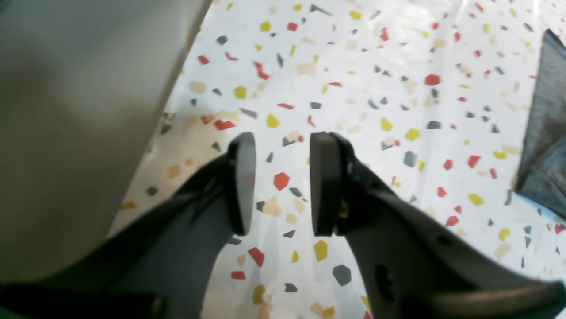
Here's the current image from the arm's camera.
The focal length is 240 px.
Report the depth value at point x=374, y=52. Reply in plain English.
The estimated depth of point x=374, y=52 from the camera is 0.231 meters.
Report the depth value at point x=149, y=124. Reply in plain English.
The estimated depth of point x=149, y=124 from the camera is 0.197 meters.
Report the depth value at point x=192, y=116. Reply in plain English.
The estimated depth of point x=192, y=116 from the camera is 0.199 meters.
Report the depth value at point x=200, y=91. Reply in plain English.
The estimated depth of point x=200, y=91 from the camera is 0.205 meters.
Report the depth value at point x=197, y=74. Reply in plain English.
The estimated depth of point x=197, y=74 from the camera is 0.208 meters.
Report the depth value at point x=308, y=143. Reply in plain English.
The estimated depth of point x=308, y=143 from the camera is 0.204 meters.
